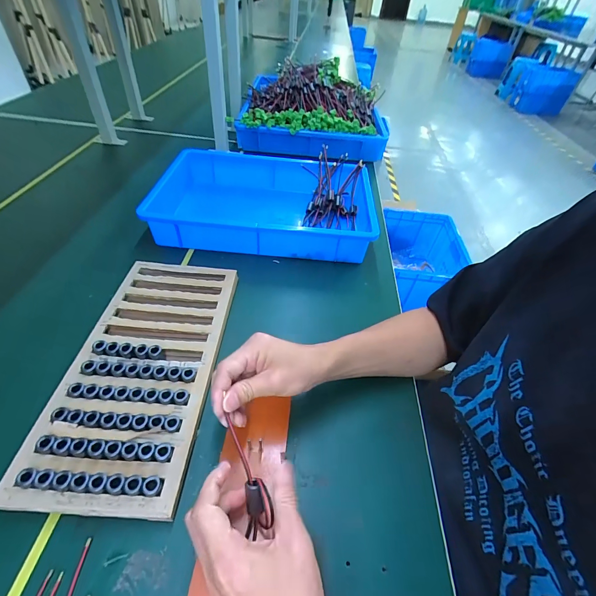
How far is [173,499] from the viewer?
0.32 metres

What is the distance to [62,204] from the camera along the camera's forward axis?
0.78 metres

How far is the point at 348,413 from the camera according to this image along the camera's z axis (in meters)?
0.42

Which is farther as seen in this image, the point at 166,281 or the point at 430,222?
the point at 430,222

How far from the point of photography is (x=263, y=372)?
1.135 feet

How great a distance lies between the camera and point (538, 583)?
22.3 centimetres

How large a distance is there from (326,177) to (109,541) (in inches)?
28.56

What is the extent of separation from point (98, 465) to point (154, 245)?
387mm

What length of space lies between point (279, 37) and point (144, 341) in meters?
2.08

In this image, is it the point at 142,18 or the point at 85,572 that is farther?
the point at 142,18

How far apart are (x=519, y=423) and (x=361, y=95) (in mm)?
1122

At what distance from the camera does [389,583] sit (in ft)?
1.01

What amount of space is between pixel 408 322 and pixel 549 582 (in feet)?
0.91

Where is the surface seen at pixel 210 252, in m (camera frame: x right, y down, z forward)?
(-0.168, -0.087, 0.615)

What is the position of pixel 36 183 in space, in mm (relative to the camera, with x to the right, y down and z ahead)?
(-598, -263, 733)

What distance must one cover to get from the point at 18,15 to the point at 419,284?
2.45 m

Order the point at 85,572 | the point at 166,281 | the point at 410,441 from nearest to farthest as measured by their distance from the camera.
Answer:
the point at 85,572
the point at 410,441
the point at 166,281

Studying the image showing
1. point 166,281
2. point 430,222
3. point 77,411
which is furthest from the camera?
point 430,222

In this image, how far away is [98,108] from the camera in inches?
31.13

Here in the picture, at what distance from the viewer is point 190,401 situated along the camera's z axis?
0.39 m

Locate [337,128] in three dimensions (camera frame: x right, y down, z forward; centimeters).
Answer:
(10.7, -46.5, 88.0)

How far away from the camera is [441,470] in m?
0.38

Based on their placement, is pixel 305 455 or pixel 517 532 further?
pixel 305 455
